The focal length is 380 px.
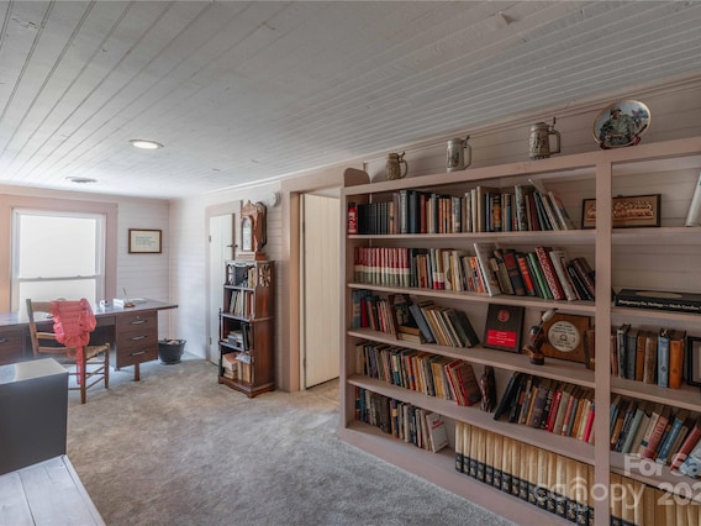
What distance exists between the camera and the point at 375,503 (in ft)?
7.08

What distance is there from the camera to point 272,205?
3976 millimetres

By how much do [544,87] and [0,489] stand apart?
263cm

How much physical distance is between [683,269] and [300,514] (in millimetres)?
2296

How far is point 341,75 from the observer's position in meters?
1.68

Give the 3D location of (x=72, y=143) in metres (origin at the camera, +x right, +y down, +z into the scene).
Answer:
(-1.97, -0.85, 2.70)

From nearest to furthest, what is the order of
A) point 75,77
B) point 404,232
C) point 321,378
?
point 75,77 → point 404,232 → point 321,378

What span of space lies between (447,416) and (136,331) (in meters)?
3.53

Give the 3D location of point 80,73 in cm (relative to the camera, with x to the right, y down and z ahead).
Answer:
(-116, -82, 164)

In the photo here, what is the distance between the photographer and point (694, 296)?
1600mm

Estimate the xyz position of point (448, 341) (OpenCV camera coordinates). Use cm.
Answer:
(63, 50, 240)

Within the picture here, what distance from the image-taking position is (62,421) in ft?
4.51

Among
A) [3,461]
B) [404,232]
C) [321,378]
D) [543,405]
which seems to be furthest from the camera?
[321,378]

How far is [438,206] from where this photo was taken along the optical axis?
93.7 inches

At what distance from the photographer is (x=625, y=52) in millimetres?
1460

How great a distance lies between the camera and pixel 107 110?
2.07 m

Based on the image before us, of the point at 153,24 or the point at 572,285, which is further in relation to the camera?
the point at 572,285

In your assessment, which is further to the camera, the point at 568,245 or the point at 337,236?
the point at 337,236

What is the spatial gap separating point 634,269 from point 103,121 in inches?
120

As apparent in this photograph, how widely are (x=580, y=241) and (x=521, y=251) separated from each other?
32 cm

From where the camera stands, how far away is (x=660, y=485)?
1.54 meters

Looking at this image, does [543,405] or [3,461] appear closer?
[3,461]

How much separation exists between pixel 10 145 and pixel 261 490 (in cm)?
296
